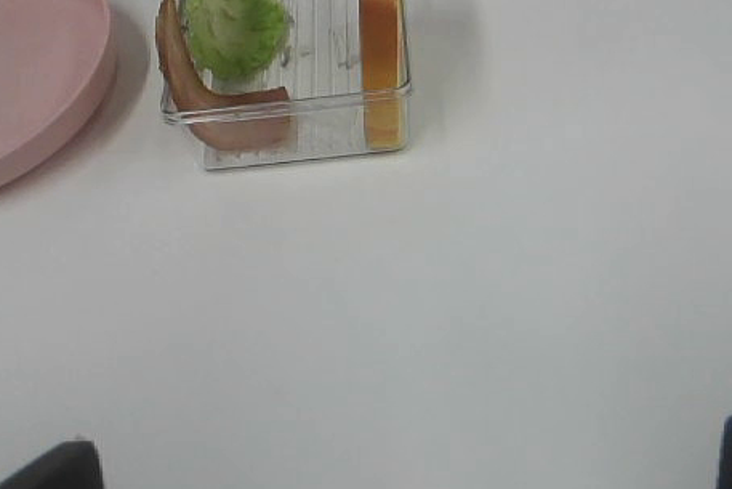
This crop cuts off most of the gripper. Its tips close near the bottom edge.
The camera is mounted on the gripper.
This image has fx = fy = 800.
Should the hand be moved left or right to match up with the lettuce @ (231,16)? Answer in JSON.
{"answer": "left"}

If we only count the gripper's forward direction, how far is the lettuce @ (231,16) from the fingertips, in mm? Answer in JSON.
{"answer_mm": 408}

